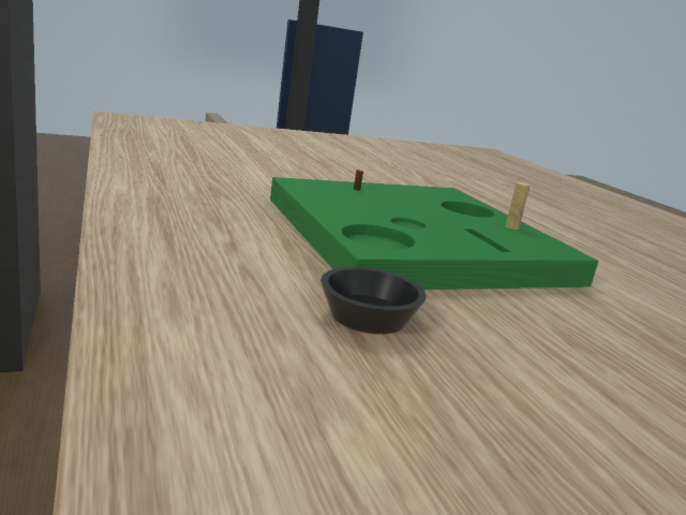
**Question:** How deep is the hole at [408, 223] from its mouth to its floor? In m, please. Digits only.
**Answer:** 0.003

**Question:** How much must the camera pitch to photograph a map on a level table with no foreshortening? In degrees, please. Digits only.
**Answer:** 71

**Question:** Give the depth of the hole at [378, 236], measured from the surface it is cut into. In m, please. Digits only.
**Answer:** 0.008

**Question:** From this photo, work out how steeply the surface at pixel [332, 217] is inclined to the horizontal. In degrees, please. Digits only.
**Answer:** 0

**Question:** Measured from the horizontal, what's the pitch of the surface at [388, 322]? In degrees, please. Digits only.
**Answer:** 64

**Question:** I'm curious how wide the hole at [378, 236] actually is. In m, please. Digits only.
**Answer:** 0.049

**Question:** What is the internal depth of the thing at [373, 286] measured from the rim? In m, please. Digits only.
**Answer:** 0.013

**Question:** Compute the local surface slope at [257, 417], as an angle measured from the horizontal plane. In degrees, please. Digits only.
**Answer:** 0

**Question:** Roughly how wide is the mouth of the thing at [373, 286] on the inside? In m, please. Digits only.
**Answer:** 0.048

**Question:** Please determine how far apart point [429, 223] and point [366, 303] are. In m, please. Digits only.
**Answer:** 0.135

